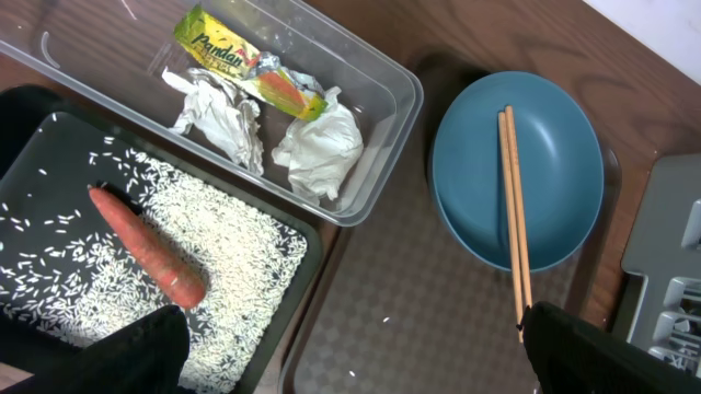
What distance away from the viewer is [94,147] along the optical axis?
302mm

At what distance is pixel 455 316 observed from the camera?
15.01 inches

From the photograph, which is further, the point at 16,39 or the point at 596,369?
the point at 16,39

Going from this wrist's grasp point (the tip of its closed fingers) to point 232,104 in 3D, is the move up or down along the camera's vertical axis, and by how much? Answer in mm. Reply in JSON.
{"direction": "up", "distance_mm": 111}

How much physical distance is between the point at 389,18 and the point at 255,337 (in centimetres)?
35.3

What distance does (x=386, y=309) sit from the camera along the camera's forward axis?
36.2 centimetres

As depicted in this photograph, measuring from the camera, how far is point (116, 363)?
7.1 cm

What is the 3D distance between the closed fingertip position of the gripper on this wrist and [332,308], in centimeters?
26.4

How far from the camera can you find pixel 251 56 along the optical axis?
32.3 cm

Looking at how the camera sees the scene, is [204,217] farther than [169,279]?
Yes

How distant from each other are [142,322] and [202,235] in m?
0.255

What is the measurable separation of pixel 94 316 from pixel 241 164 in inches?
6.95

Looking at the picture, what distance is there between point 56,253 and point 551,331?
36.0cm

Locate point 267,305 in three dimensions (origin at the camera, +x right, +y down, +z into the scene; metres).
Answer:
(-0.080, 0.102, 0.333)

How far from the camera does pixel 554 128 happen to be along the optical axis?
39.7 centimetres

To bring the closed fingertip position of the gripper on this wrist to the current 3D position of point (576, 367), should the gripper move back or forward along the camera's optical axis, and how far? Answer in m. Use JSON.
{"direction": "back", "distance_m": 0.024}

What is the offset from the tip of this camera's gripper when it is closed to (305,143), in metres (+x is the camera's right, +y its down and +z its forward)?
(-0.043, -0.083, 0.231)

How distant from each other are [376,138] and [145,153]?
0.206m

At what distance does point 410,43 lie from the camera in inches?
15.23

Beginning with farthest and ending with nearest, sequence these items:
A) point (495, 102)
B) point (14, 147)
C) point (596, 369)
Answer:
point (495, 102) → point (14, 147) → point (596, 369)

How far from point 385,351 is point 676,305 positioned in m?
0.320

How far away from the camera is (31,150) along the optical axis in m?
0.291

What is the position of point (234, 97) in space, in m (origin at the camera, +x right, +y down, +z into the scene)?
(-0.100, -0.084, 0.298)

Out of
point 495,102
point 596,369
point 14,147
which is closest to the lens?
point 596,369

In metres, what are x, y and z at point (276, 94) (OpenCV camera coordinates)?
(-0.064, -0.086, 0.297)

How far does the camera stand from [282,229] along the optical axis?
0.339m
